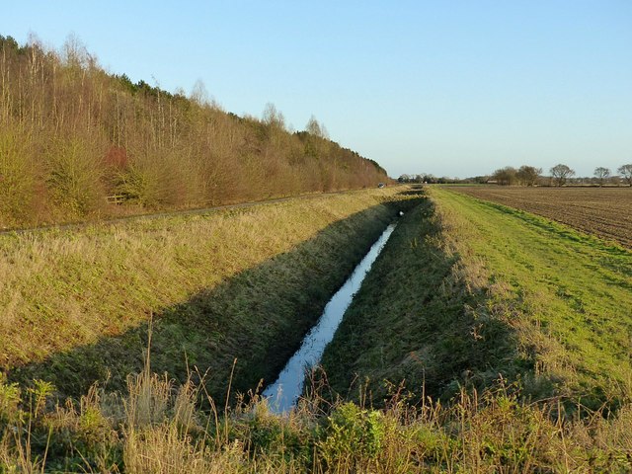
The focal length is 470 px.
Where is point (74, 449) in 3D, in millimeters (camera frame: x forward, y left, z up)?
(4844, 2468, -2176)

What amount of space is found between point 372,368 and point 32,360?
676 centimetres

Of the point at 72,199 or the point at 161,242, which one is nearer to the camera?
the point at 161,242

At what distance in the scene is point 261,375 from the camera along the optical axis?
469 inches

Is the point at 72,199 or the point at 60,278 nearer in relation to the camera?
the point at 60,278

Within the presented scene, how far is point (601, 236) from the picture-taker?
95.1 ft

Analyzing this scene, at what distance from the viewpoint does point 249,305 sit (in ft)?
50.4

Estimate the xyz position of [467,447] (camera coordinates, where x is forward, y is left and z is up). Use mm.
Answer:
(5008, -1602, -2228)

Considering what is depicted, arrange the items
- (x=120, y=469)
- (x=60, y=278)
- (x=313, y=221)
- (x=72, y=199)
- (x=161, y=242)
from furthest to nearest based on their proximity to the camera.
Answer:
1. (x=313, y=221)
2. (x=72, y=199)
3. (x=161, y=242)
4. (x=60, y=278)
5. (x=120, y=469)

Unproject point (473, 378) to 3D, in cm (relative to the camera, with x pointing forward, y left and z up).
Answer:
(831, -276, -249)

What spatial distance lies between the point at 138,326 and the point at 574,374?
9020mm

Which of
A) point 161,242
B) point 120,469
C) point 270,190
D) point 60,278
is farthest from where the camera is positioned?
point 270,190

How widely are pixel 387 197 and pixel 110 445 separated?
67012 mm

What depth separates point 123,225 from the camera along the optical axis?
18500 millimetres

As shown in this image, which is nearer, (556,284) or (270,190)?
(556,284)

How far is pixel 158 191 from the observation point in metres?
31.3

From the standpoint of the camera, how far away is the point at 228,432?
5.40 meters

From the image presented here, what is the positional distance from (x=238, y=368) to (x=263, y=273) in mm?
6717

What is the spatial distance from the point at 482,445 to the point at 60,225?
21.1 metres

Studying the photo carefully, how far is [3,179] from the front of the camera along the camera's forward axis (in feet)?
66.2

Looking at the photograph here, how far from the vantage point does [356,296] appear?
19188 mm

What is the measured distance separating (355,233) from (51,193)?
19.5 metres

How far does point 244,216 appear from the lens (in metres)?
23.6
